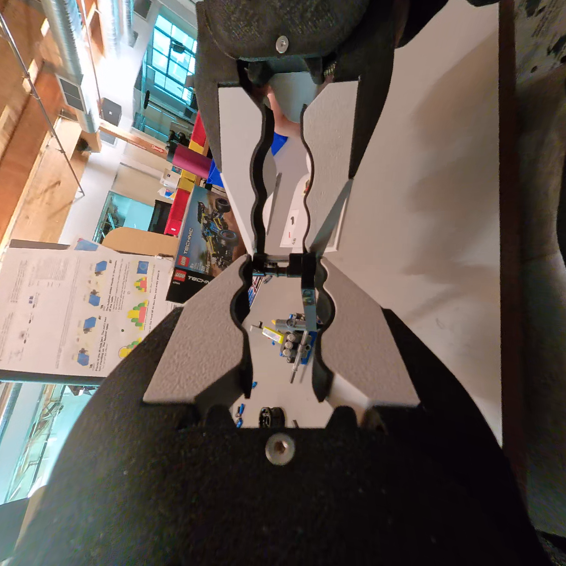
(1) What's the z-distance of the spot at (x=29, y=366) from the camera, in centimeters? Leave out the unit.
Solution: 52.6
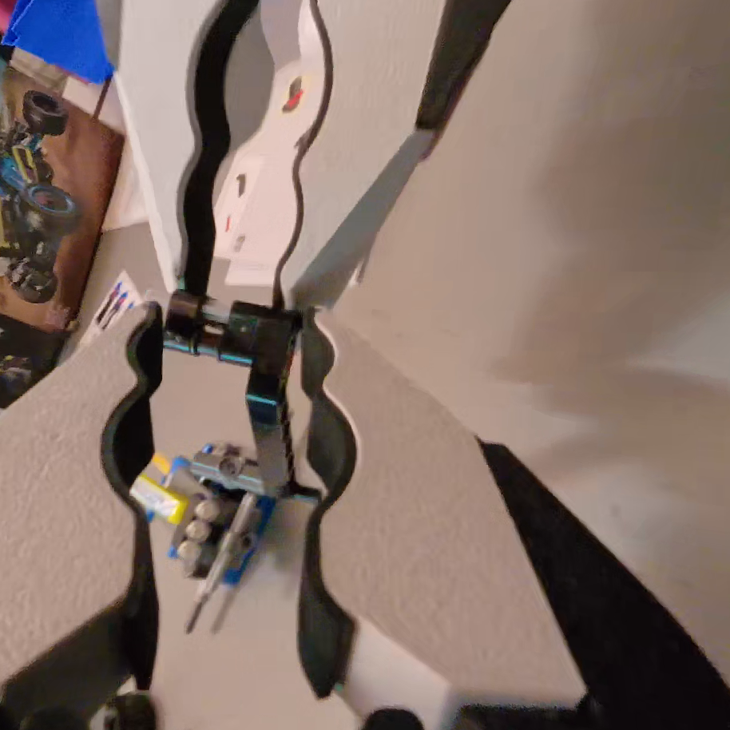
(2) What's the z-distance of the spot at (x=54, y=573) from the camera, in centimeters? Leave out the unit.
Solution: 6.8
